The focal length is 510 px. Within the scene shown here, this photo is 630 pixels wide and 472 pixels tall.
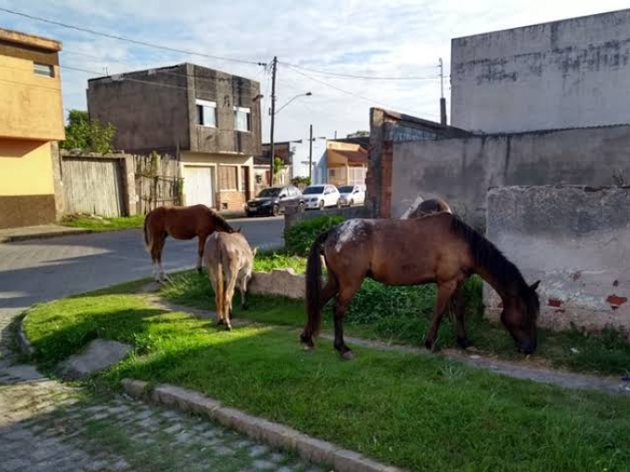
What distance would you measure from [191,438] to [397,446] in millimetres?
1651

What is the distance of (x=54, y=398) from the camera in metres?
5.06

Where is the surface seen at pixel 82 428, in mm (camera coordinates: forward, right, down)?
(4333, -1979, 1636)

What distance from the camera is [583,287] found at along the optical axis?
18.3 feet

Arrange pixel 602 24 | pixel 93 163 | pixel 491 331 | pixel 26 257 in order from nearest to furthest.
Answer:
pixel 491 331
pixel 26 257
pixel 602 24
pixel 93 163

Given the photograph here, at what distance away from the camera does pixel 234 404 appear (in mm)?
4296

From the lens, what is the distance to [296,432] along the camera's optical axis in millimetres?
3765

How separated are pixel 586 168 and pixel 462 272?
20.1 ft

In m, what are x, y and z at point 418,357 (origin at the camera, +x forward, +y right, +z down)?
(5.00, 1.01, 1.18)

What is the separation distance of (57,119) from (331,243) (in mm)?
18356

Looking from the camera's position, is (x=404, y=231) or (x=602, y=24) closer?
(x=404, y=231)

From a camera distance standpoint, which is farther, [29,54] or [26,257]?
[29,54]

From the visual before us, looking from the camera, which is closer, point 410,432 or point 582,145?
point 410,432

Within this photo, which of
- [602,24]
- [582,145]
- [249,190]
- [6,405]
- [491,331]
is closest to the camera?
[6,405]

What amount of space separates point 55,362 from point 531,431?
5270mm

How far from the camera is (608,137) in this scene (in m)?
9.57

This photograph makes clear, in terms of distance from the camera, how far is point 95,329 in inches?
258

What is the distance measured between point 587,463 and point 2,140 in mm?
20847

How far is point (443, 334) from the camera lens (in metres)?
5.75

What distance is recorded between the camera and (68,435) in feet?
13.8

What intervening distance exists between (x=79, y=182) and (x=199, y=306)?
16.7m

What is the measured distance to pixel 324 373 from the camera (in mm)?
4649

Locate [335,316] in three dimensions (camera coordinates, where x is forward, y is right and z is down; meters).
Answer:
(5.24, 0.21, 0.82)
